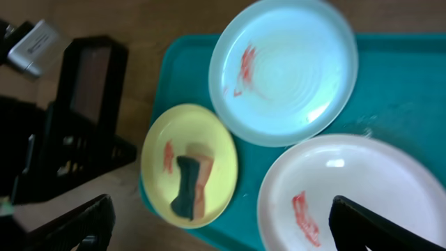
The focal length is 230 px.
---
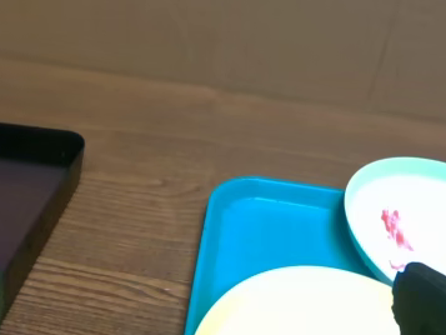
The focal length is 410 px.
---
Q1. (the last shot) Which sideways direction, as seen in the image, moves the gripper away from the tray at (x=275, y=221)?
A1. left

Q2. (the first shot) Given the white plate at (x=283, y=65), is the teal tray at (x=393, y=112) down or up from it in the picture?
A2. down

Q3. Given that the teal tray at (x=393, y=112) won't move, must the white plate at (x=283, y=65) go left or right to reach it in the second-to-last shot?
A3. right

